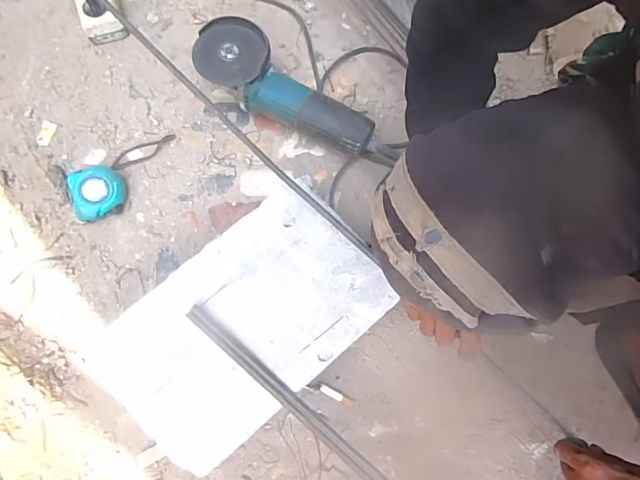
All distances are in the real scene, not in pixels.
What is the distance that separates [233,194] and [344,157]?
0.18 m

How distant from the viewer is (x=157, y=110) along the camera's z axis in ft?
2.10

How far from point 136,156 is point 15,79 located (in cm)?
23.9

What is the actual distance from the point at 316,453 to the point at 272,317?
0.20 meters

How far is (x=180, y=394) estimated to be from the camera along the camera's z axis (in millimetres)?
459

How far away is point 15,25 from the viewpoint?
2.210 feet

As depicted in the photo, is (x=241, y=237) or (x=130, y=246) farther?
(x=130, y=246)

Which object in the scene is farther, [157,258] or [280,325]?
[157,258]

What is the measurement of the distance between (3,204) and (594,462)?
801 mm

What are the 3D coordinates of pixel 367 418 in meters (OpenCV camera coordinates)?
(0.063, 0.237, 0.551)

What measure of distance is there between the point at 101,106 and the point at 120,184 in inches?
5.93

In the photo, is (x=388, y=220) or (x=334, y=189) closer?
(x=388, y=220)

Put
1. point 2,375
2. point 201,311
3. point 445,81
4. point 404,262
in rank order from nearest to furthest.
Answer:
point 404,262
point 445,81
point 201,311
point 2,375

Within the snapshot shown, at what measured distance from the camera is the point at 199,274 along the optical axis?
484 mm

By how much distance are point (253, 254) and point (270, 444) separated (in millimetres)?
254

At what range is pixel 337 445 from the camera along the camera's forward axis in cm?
44.9

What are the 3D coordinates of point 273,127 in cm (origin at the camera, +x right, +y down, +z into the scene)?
(-7.2, -17.3, 63.9)

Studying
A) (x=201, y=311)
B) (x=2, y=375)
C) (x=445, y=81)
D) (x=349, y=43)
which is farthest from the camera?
(x=349, y=43)

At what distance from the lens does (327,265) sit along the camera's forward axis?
19.44 inches

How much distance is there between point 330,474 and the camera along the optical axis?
52.8 centimetres

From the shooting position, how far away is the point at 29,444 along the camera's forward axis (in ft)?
1.68

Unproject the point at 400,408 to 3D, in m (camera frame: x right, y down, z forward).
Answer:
(0.108, 0.225, 0.552)

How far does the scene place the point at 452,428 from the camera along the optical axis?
54.8cm
